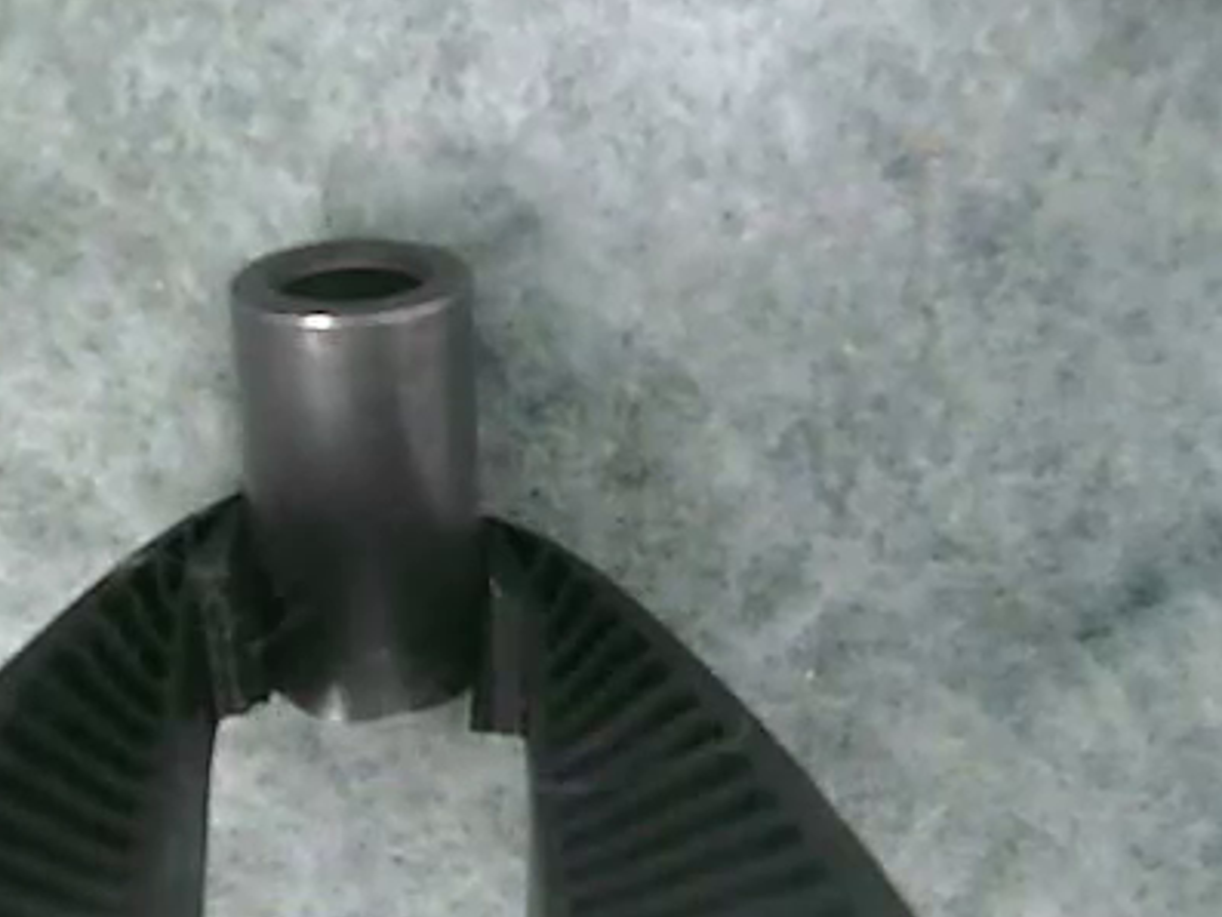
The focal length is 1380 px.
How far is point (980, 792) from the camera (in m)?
0.132
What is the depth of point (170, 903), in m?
0.088
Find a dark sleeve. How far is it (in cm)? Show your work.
Location: (355, 469)
Opposite edges: (348, 241), (376, 717)
Apparent size = √((376 - 348)² + (717 - 241)²) = 477 px
True size ≈ 3.8 cm
Distance from the camera = focal length · true size / apparent size = 1380 · 3.8 / 477 = 11.0 cm
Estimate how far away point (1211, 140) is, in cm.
11.9
